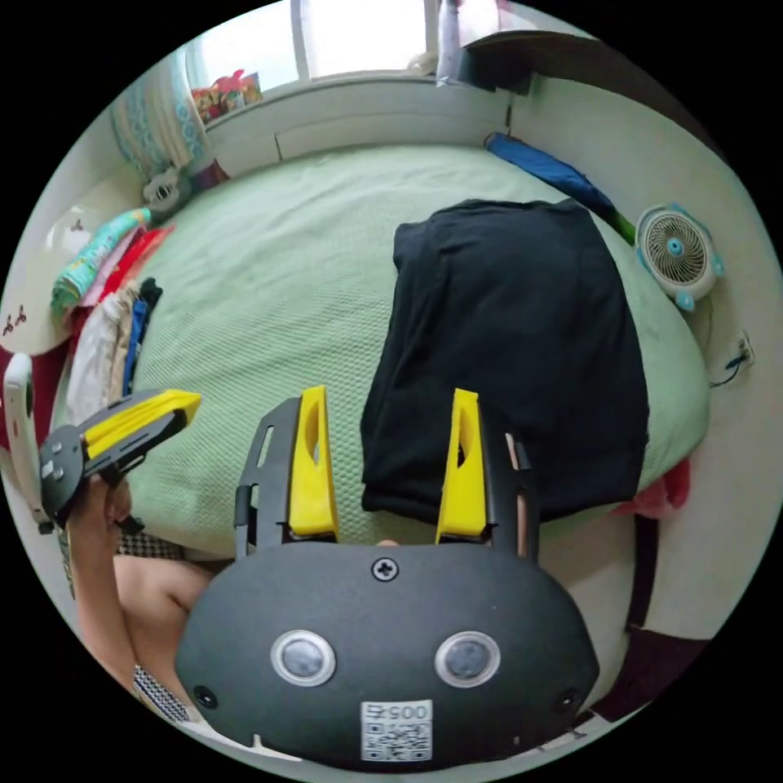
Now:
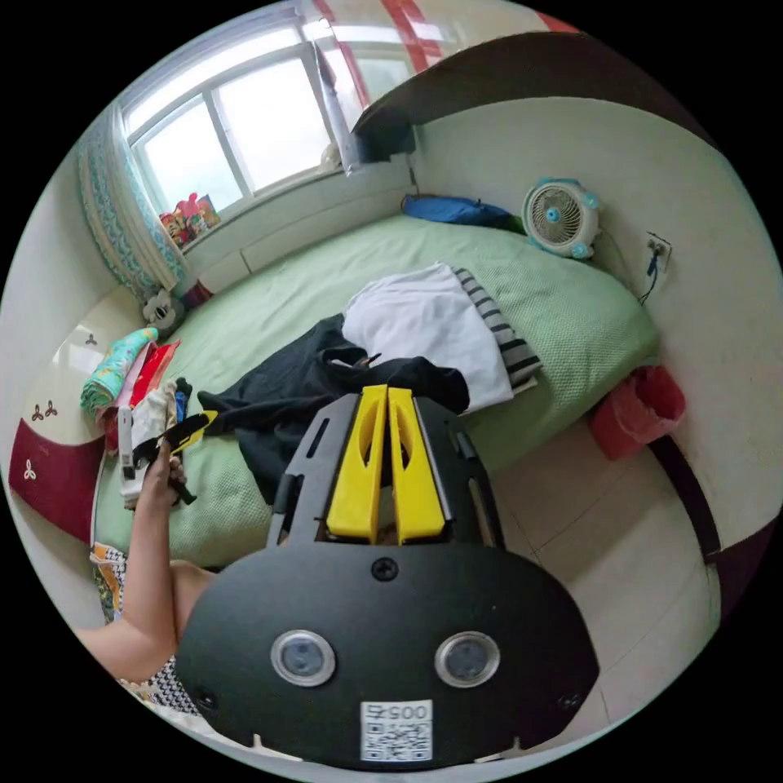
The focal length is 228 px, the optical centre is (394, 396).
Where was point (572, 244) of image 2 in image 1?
[681, 289]
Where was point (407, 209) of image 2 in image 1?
[493, 146]
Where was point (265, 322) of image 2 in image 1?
[279, 218]
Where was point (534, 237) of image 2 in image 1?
[643, 254]
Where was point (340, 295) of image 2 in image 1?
[399, 207]
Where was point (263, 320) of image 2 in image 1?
[277, 214]
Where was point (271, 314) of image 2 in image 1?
[290, 208]
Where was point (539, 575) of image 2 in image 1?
on the gripper
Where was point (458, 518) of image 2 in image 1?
on the gripper
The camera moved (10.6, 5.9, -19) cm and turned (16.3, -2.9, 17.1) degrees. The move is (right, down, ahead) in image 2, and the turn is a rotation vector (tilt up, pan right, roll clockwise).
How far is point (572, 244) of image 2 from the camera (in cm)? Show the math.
Match in image 1: (681, 289)
Lens distortion: too large to triangulate
Estimated depth ≈ 50.6 cm
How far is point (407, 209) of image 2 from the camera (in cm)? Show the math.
Match in image 1: (493, 146)
Lens distortion: too large to triangulate
Estimated depth ≈ 119.4 cm
